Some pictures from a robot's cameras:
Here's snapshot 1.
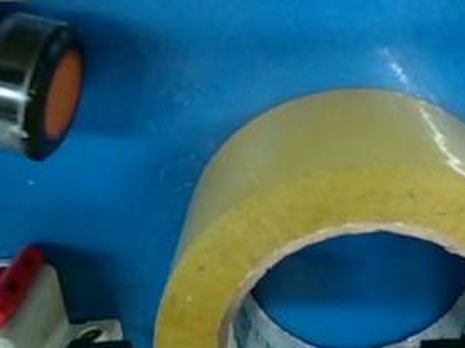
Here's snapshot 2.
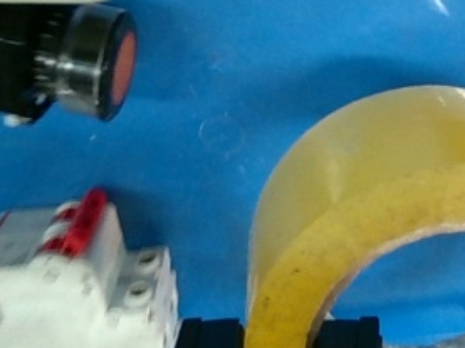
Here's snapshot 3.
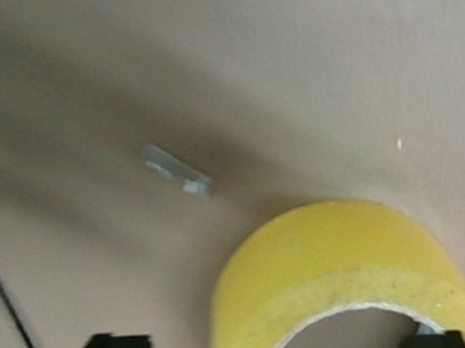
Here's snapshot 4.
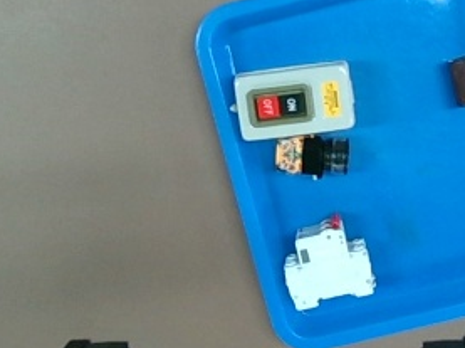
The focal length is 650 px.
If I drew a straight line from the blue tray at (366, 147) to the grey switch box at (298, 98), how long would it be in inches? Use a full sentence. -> The vector from the blue tray at (366, 147) to the grey switch box at (298, 98) has a length of 3.8in.
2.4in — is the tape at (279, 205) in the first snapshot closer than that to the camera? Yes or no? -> No.
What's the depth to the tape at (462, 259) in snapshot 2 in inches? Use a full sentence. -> As far as I can tell, the tape at (462, 259) in snapshot 2 is 10.3in from the camera.
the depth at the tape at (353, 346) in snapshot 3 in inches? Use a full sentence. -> From the lens, the tape at (353, 346) in snapshot 3 is about 11.8in away.
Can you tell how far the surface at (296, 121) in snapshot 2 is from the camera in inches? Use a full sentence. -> From where the picture was taken, the surface at (296, 121) in snapshot 2 is about 9.2in away.
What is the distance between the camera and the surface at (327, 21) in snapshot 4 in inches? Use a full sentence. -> The surface at (327, 21) in snapshot 4 has a depth from the camera of 23.1in.
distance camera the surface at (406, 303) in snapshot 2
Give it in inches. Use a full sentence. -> The distance between the lens and the surface at (406, 303) in snapshot 2 is 10.9in.
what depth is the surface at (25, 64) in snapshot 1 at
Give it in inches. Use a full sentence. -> The surface at (25, 64) in snapshot 1 appears at a camera distance of 6.0in.
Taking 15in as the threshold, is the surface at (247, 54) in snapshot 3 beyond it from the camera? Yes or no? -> No.
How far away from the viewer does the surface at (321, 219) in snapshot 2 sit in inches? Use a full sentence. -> The surface at (321, 219) in snapshot 2 lies at roughly 5.0in from the camera.
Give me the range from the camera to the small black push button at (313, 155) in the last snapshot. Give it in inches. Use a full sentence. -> The camera depth at the small black push button at (313, 155) in the last snapshot is 22.8in.
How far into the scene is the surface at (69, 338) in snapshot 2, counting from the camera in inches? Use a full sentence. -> The distance from the camera to the surface at (69, 338) in snapshot 2 is 9.6in.
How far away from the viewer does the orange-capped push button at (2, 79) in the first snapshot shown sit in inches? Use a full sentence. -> The orange-capped push button at (2, 79) in the first snapshot shown appears at a camera distance of 6.0in.
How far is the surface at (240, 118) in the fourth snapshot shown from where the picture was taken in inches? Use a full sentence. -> Along the camera's viewing axis, the surface at (240, 118) in the fourth snapshot shown is 22.0in out.
